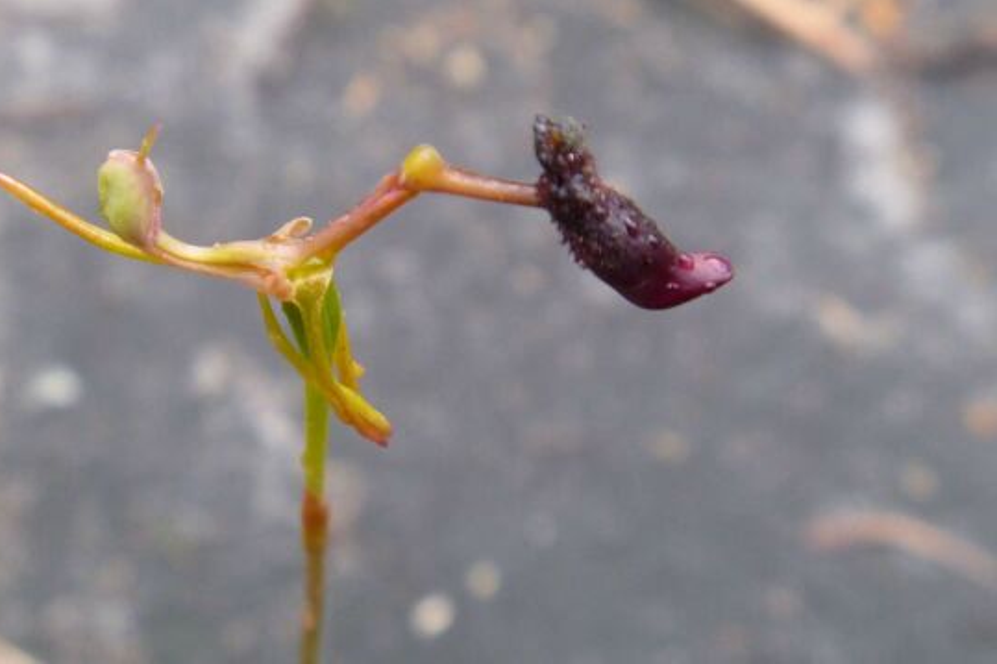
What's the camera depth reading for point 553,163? Around 10.2 cm
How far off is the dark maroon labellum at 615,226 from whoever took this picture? Around 10.3 cm
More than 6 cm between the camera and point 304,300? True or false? True
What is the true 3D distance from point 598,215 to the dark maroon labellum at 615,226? Around 0.1 cm
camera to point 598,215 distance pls Around 10.3 cm
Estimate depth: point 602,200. Around 10.3 cm
